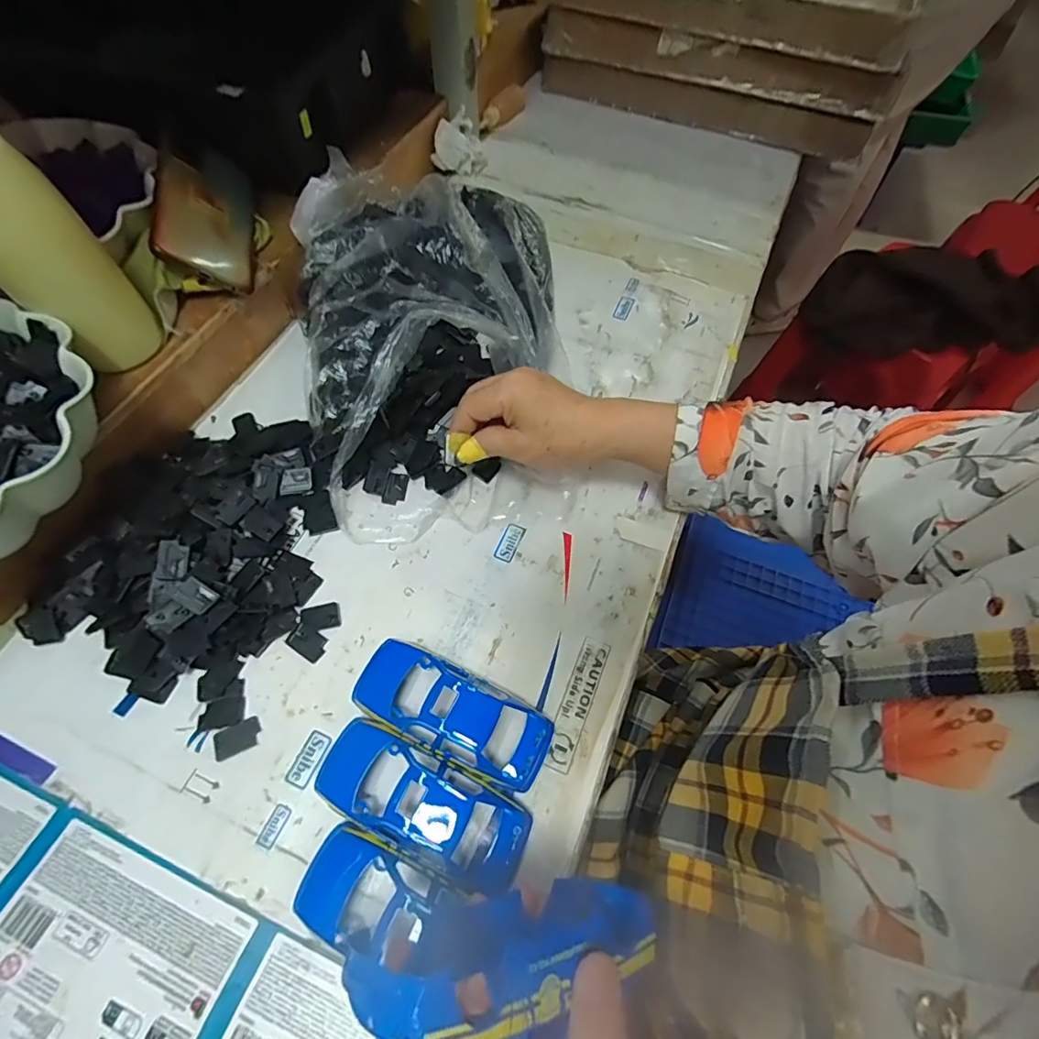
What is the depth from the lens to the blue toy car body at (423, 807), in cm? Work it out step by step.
Edge pixels: (326, 755), (519, 863)
Physical size across the line of sight ≈ 13.2 cm
Size in the image = √((519 - 326)² + (863 - 755)²) = 221 px
Focal length ≈ 510 px
Depth = focal length × physical size / size in the image = 510 × 13.2 / 221 = 30.5 cm
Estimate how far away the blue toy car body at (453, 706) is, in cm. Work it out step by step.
Edge pixels: (367, 664), (542, 764)
Physical size across the line of sight ≈ 13.0 cm
Size in the image = √((542 - 367)² + (764 - 664)²) = 202 px
Depth = focal length × physical size / size in the image = 510 × 13.0 / 202 = 32.8 cm
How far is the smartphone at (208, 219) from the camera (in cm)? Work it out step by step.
Edge pixels: (208, 149), (208, 281)
Physical size across the line of sight ≈ 11.5 cm
Size in the image = 281 - 149 = 132 px
Depth = focal length × physical size / size in the image = 510 × 11.5 / 132 = 44.4 cm
